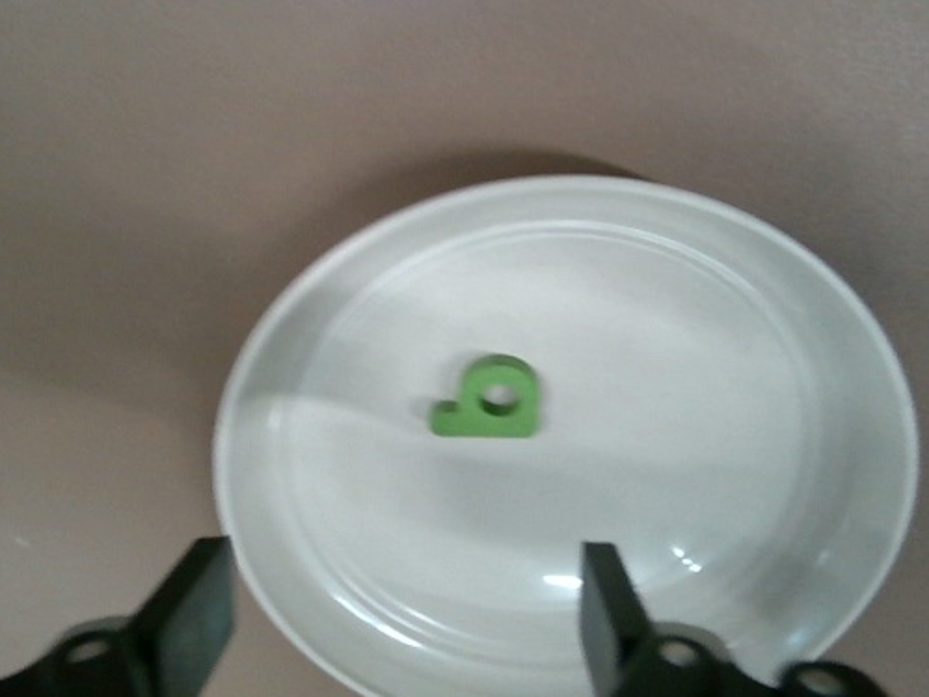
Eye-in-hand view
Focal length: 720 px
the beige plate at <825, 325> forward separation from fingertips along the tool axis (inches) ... 1.1
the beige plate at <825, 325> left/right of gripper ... right
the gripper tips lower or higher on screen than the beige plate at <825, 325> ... lower
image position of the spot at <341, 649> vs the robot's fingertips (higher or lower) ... lower
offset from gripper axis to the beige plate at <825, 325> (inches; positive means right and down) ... 4.2, -2.0
